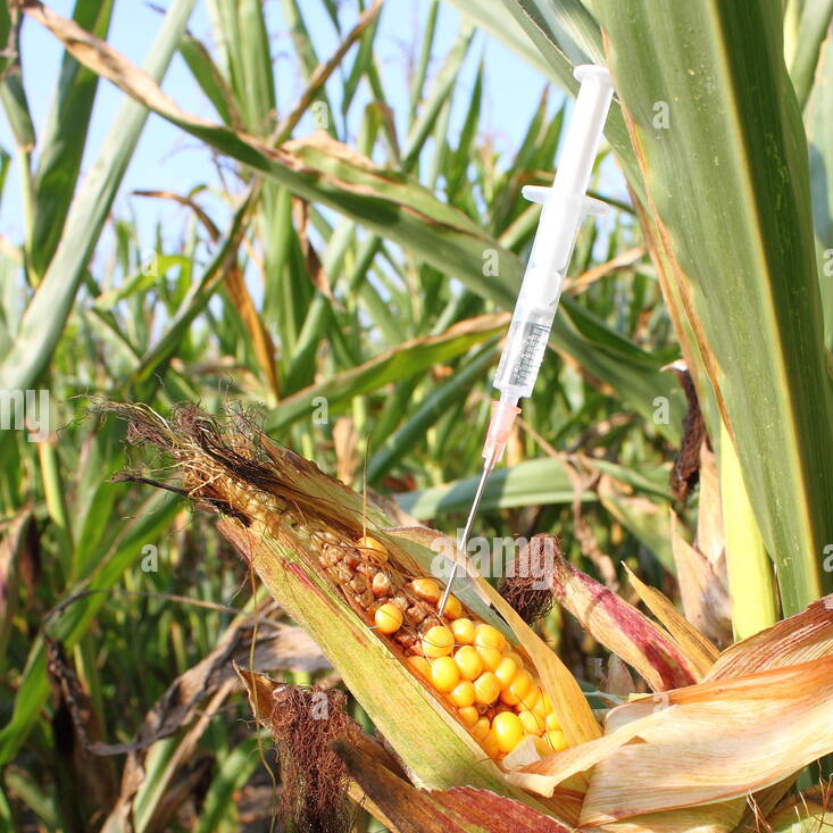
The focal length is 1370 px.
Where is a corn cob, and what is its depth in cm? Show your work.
Location: (421, 629)
Edges: (211, 477), (563, 749)
Apparent size = √((563 − 211)² + (749 − 477)²) = 445 px
Actual size ≈ 13.0 cm
Depth = focal length × actual size / apparent size = 1370 × 13.0 / 445 = 40.0 cm
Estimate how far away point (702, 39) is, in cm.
31.7
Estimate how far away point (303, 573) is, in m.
0.386
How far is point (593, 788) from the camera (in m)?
0.366
